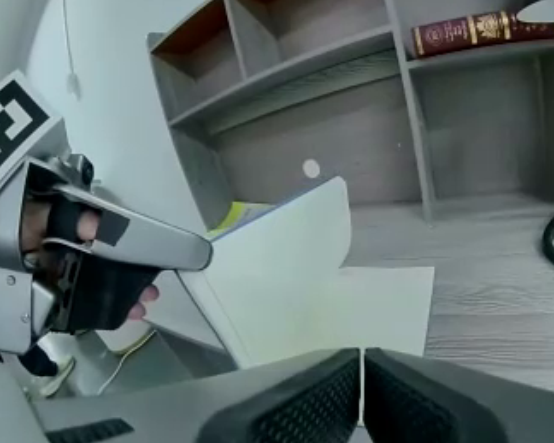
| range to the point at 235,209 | 85.5 cm. |
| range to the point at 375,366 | 8.8 cm. |
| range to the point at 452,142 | 43.9 cm. |
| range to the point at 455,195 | 47.2 cm. |
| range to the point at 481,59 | 28.4 cm. |
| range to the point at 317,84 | 54.5 cm. |
